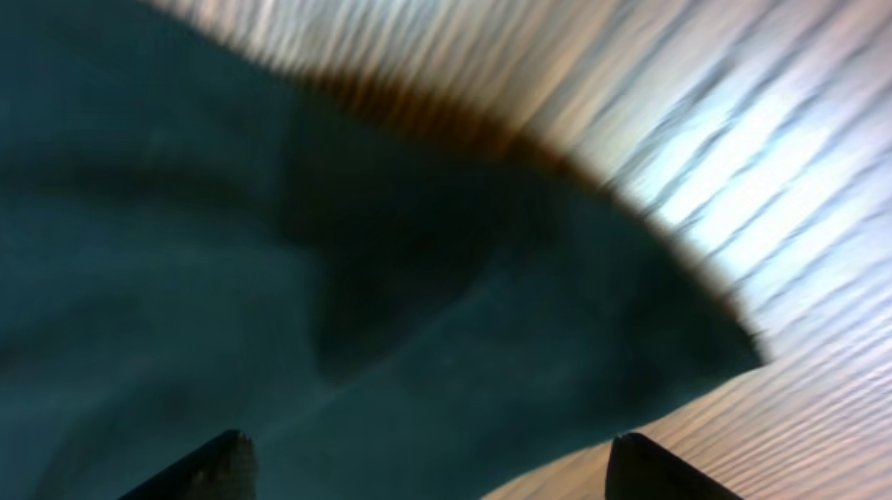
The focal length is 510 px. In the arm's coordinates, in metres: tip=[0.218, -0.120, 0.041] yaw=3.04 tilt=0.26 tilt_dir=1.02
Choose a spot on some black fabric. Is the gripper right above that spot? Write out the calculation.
Black fabric: at (228, 265)
Going straight down, the gripper lands at: (452, 295)
Error right in the picture: about -0.061 m
Error up in the picture: about 0.003 m
Picture right, in the arm's axes = (cos(yaw), sin(yaw)) = (cos(3.04), sin(3.04)) = (-0.995, 0.101)
Picture up, in the arm's axes = (-sin(yaw), cos(yaw)) = (-0.101, -0.995)
Move = error right * picture right + error up * picture up = -0.061 * (-0.995, 0.101) + 0.003 * (-0.101, -0.995) = (0.060, -0.009) m
Goal = tip + move = (0.218, -0.120) + (0.060, -0.009) = (0.278, -0.129) m
Distance to move = sqrt(0.060^2 + (-0.009)^2) = 0.061 m
Lined up (within 0.02 m)? 0.061 >= 0.02, so no
